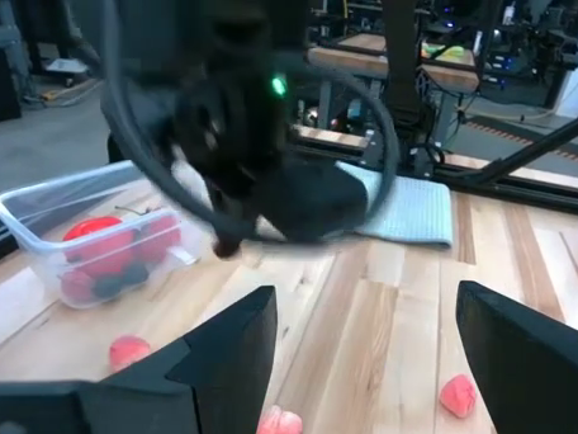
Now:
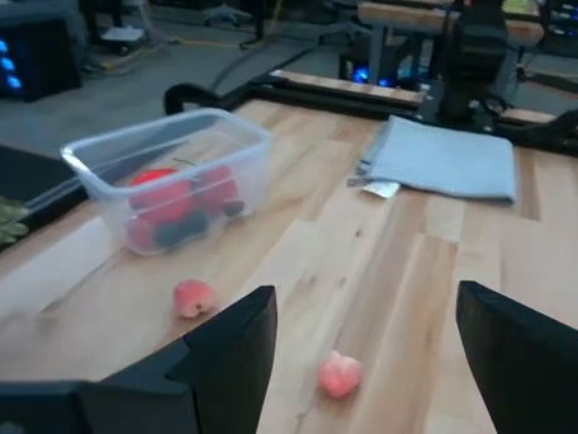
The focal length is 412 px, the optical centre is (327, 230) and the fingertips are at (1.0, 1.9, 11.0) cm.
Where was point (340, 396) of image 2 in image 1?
out of view
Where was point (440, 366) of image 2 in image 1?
[379, 414]
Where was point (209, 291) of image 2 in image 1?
[146, 347]
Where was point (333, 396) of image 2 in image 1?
out of view
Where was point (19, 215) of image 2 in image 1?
out of view
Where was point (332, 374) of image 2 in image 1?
[272, 431]
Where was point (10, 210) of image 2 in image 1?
out of view
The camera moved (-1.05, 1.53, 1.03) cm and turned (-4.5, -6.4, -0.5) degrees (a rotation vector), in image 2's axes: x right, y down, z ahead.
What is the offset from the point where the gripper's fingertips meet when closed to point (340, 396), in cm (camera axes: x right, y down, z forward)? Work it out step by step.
Same point in image 1: out of view, so can't triangulate
Depth by eye ≈ 27.7 cm
Right of the camera = (x - centre x) × depth / focal length = (340 - 327) × 27.7 / 412 = 0.9 cm
Down from the camera = (y - centre y) × depth / focal length = (396 - 230) × 27.7 / 412 = 11.2 cm
From the fingertips = (right, down, depth) - fingertips = (0.9, 11.2, 27.7) - (1.0, 1.9, 11.0) = (-0.1, 9.3, 16.7) cm
Between the fingers? no
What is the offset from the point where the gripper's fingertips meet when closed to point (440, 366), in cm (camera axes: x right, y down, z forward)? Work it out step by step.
Same point in image 1: (379, 414)
Lens distortion: small
Corrected for the turn = (379, 414) rotated by (4.5, 6.4, 0.5) degrees = (423, 380)
Shift in x = 423 - 440 = -17 px
Pixels from centre = 423 - 327 = 96 px
Depth = (focal length × move right - pixels from centre × move ahead) / shift = (412 × (-1.05) - 96 × 1.03) / (-17) = (-432.6 - 98.88) / (-17) = -531.48 / (-17) = 31.3 cm
Right of the camera = (x - centre x) × depth / focal length = (440 - 327) × 31.3 / 412 = 8.6 cm
Down from the camera = (y - centre y) × depth / focal length = (366 - 230) × 31.3 / 412 = 10.3 cm
From the fingertips = (right, down, depth) - fingertips = (8.6, 10.3, 31.3) - (1.0, 1.9, 11.0) = (7.6, 8.4, 20.3) cm
Between the fingers? no
